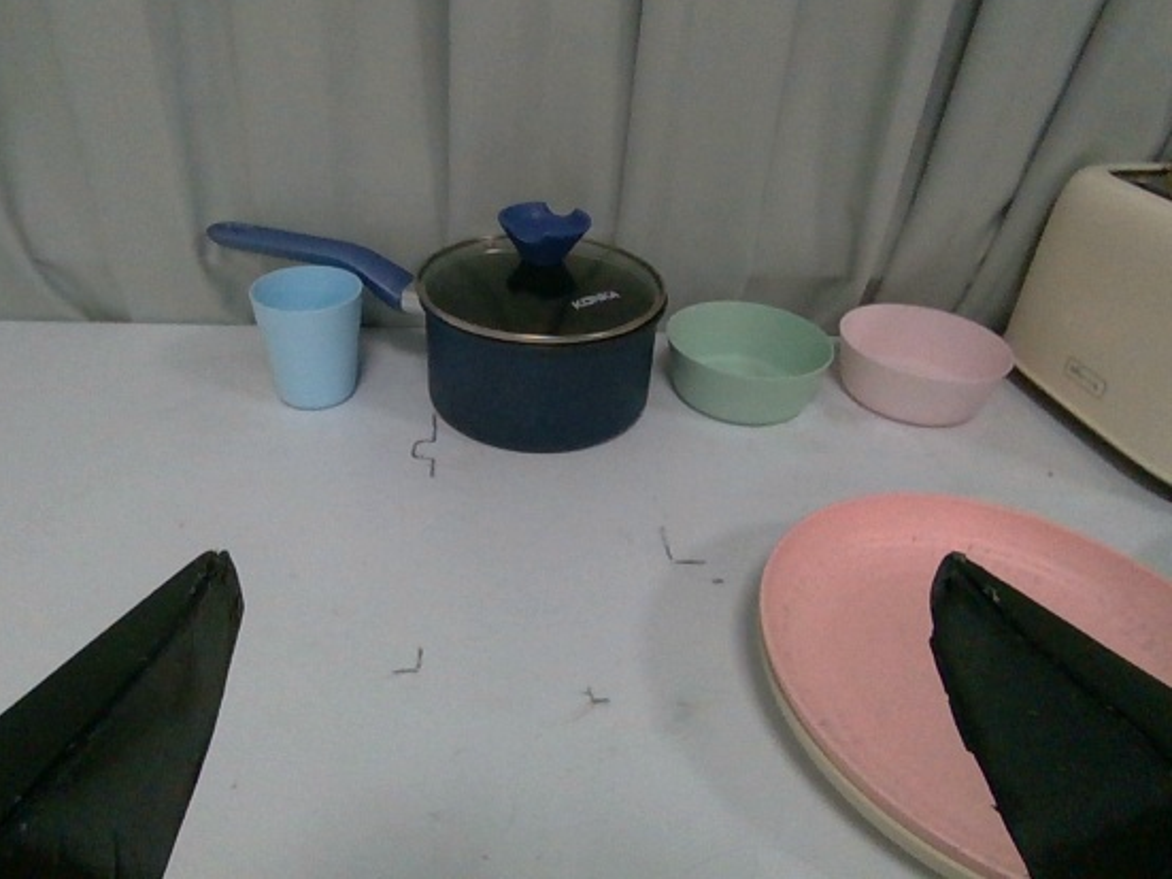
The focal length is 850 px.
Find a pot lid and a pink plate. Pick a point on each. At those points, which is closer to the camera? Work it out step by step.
Pot lid: pixel (603, 292), depth ~ 56.0 cm
Pink plate: pixel (847, 575), depth ~ 44.9 cm
Comparison: 44.9 < 56.0
Answer: pink plate
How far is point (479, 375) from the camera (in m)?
0.542
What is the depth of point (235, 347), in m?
0.688
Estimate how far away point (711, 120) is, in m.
0.588
